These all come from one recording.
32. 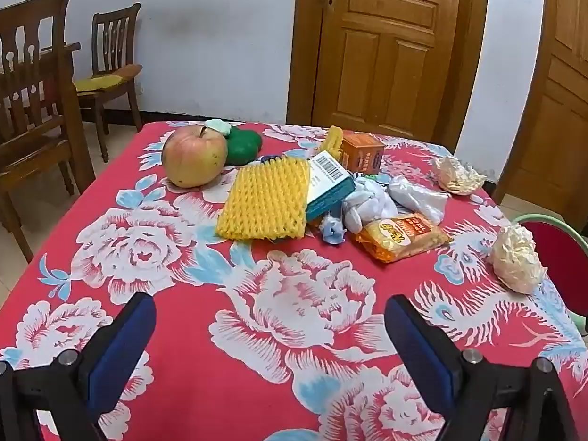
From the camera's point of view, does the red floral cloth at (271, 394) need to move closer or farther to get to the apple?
farther
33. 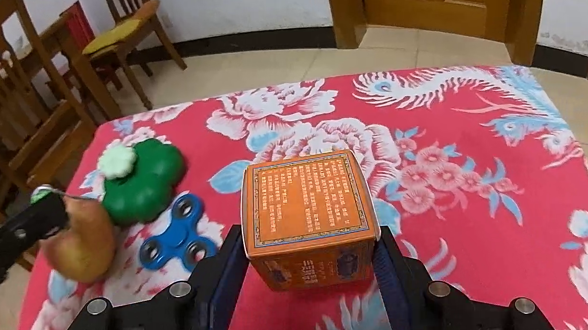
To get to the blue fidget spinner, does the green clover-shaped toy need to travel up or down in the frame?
down
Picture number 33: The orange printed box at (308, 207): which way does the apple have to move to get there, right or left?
right
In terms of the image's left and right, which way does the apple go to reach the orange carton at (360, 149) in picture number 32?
right
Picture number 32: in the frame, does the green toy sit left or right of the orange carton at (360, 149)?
left
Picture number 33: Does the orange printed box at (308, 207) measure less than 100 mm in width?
yes
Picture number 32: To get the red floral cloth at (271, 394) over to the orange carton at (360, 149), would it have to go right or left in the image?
right
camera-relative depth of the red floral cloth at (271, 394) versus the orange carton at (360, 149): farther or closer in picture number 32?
closer
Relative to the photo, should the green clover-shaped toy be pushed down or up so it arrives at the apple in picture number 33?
down
